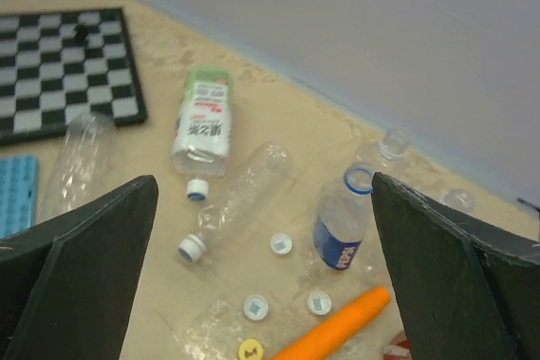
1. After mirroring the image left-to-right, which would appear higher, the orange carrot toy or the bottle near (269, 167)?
The bottle.
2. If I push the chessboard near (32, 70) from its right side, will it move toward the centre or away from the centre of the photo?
Away from the centre.
